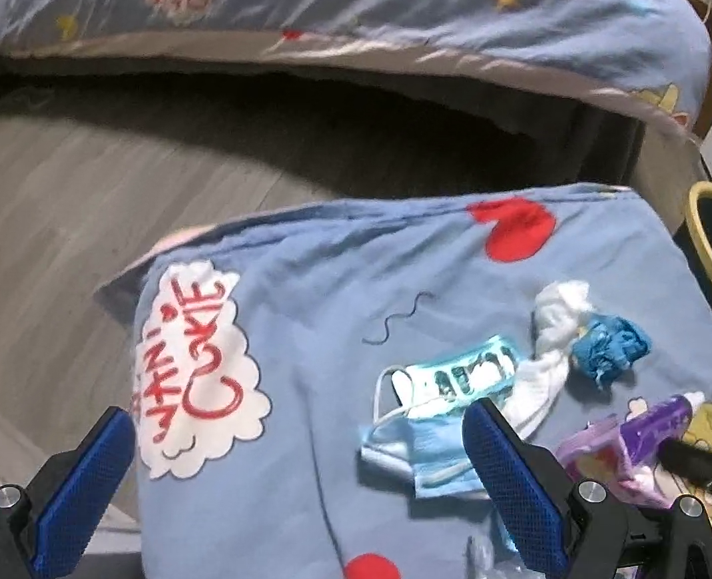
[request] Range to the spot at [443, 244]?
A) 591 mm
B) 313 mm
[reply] B) 313 mm
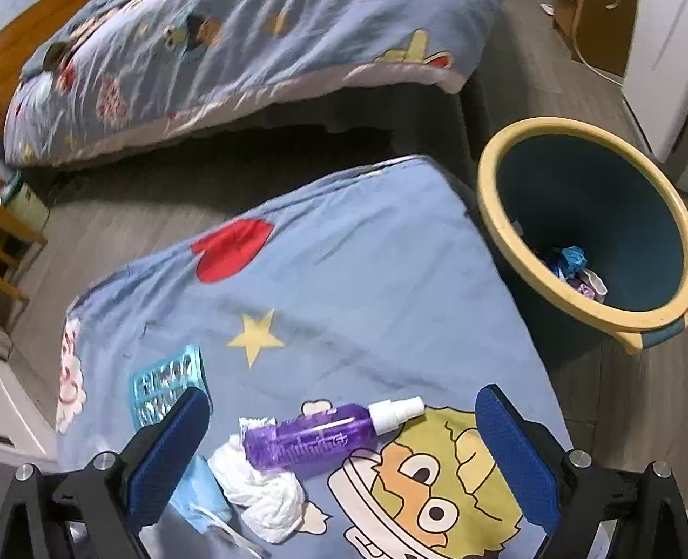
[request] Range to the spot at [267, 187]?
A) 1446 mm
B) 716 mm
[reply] B) 716 mm
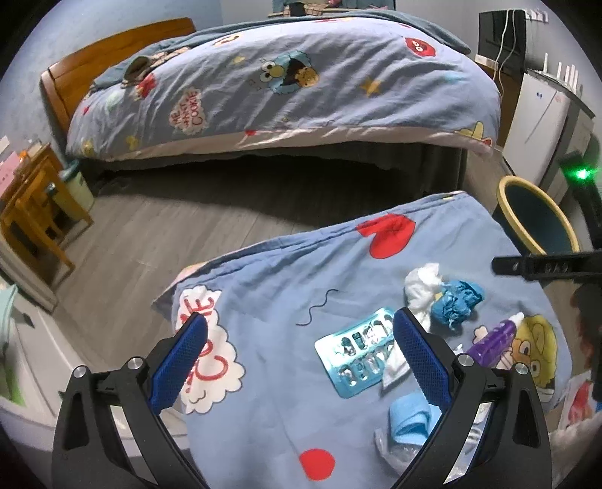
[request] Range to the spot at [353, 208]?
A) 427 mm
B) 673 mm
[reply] B) 673 mm
